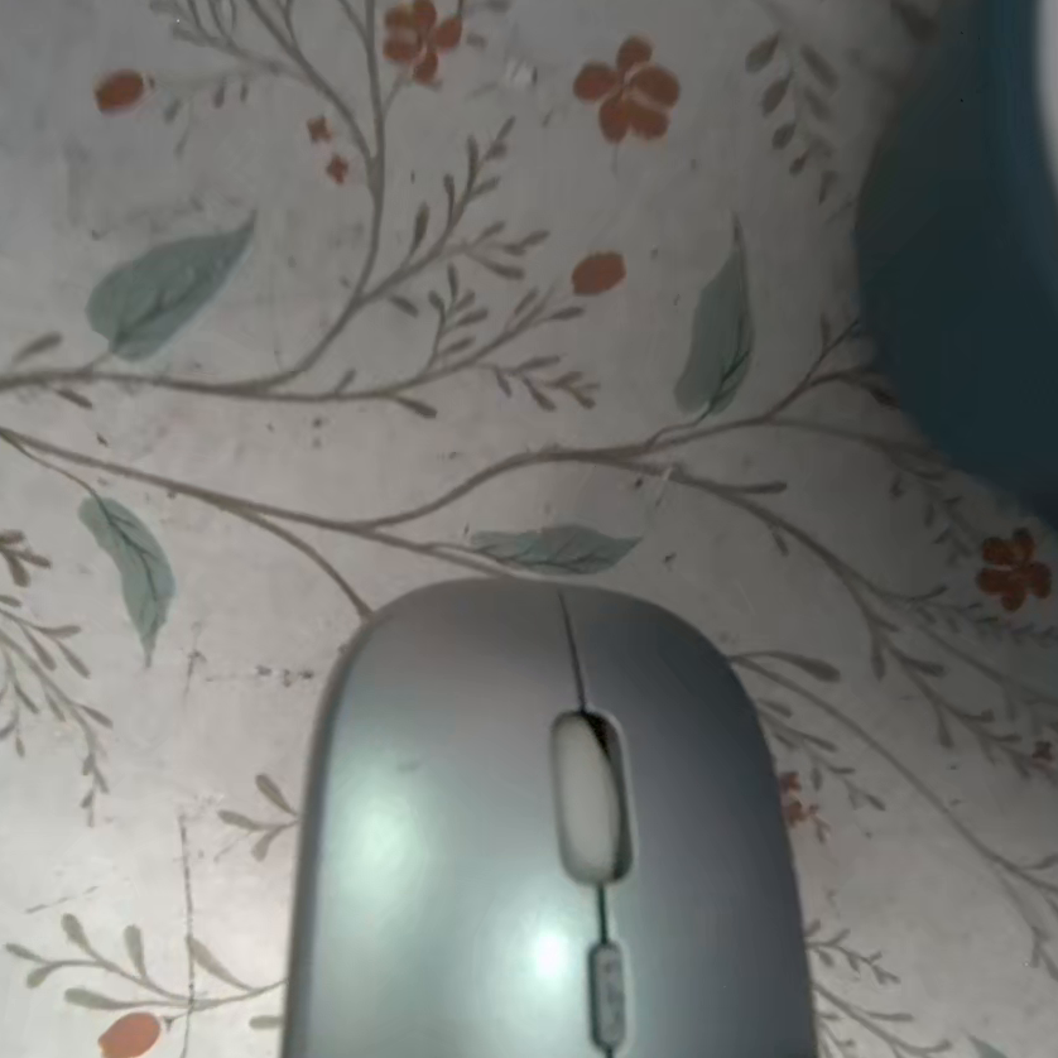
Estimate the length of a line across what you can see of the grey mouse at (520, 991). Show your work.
Physical size ≈ 5.2 cm
Opposite edges: (289, 991), (808, 991)
Apparent size = 808 − 289 = 519 px
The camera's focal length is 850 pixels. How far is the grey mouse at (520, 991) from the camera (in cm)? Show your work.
Depth = focal length × physical size ÷ apparent size = 850 × 5.2 ÷ 519 = 8.5 cm
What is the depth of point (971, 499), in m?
0.154
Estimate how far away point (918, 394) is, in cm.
13.7
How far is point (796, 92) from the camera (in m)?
0.147
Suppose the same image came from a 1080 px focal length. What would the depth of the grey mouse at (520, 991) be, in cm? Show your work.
Depth = focal length × physical size ÷ apparent size = 1080 × 5.2 ÷ 519 = 10.8 cm
